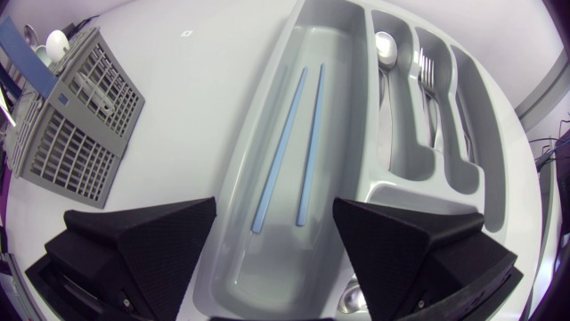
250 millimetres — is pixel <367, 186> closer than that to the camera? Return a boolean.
True
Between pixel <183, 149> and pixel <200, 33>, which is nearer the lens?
Pixel <183, 149>.
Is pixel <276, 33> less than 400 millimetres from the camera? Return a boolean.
True
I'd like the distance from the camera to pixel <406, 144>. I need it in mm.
~169 millimetres.
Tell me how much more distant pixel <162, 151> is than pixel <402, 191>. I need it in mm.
~62 millimetres.
